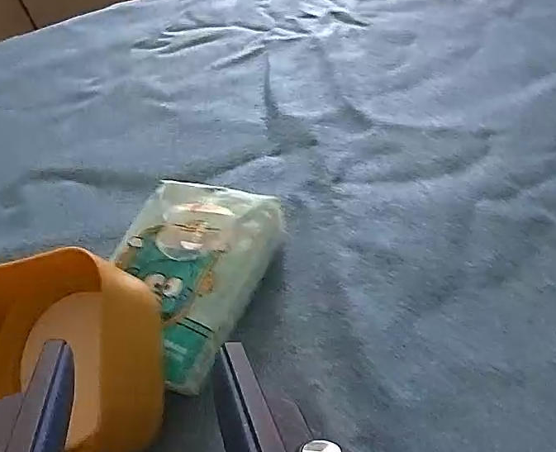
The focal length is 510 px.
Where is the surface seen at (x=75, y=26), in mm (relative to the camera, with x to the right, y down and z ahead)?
(-165, -173, 382)

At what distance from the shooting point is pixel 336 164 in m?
0.217

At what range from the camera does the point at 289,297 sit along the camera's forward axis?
178 mm

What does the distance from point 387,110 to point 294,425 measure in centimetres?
17.6

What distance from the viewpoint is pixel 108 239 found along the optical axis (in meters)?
0.213

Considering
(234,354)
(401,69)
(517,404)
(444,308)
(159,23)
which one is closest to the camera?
(234,354)

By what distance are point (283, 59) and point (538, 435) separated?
0.747 feet

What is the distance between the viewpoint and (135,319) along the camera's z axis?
0.440 feet

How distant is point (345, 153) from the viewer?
0.724ft

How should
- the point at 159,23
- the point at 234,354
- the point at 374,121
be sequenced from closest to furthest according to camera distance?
the point at 234,354, the point at 374,121, the point at 159,23

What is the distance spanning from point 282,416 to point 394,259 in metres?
0.099

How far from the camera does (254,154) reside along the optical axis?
23.1 cm

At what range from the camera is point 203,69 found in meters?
0.290

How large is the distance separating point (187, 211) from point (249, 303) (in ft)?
0.135

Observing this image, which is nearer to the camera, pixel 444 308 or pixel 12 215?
pixel 444 308

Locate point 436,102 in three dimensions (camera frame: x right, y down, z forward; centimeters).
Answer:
(7.9, -5.8, 23.2)

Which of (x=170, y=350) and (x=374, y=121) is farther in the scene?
(x=374, y=121)

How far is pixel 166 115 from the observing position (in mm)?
266

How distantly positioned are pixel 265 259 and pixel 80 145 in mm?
145

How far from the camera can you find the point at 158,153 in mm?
246

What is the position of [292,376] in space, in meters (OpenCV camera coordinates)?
(0.006, 0.048, 0.158)

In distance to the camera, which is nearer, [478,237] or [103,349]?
[103,349]

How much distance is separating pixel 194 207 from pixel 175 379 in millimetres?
67
